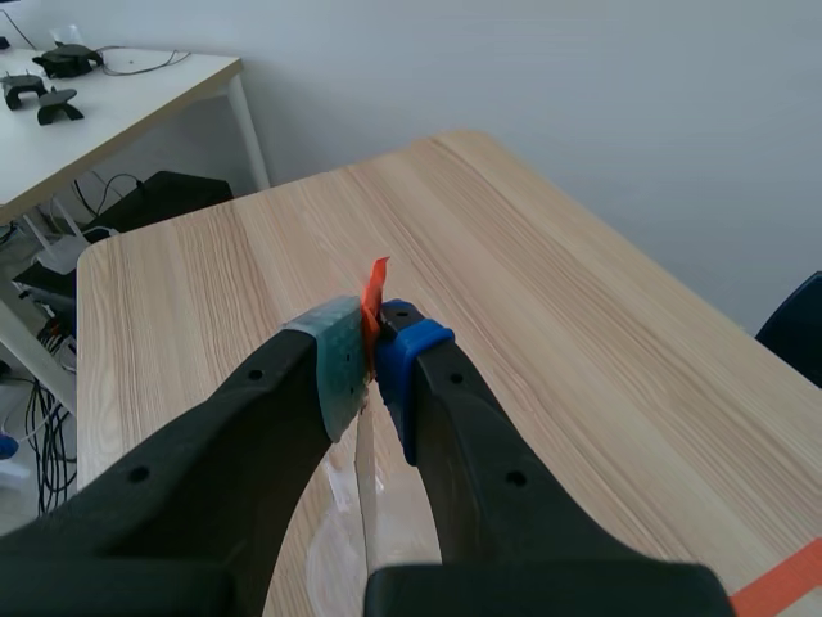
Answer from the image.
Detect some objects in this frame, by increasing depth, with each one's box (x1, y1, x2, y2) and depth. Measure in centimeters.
1. white table: [0, 49, 271, 411], 81.3 cm
2. black plastic stand: [37, 89, 83, 126], 90.3 cm

